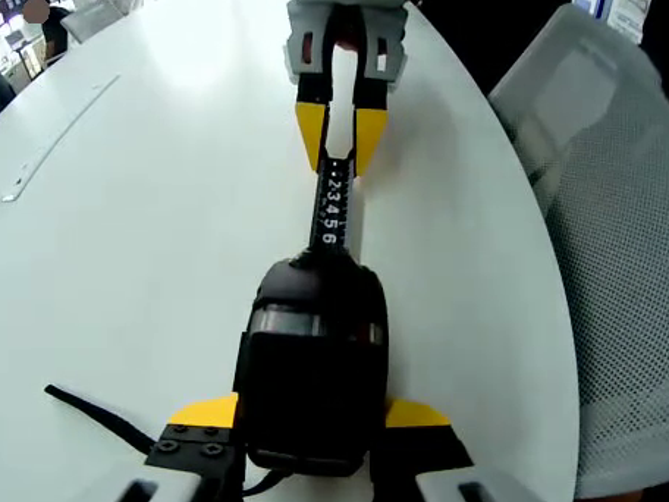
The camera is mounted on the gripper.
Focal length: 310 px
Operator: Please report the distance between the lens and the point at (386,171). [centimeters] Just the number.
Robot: 24.8
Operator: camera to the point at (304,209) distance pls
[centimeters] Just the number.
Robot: 22.2
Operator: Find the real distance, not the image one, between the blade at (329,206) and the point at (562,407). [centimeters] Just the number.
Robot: 21.1
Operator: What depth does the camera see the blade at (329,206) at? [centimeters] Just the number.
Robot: 19.5
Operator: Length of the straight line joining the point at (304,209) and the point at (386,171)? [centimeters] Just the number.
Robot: 7.8
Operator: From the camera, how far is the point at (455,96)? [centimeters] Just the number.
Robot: 33.3
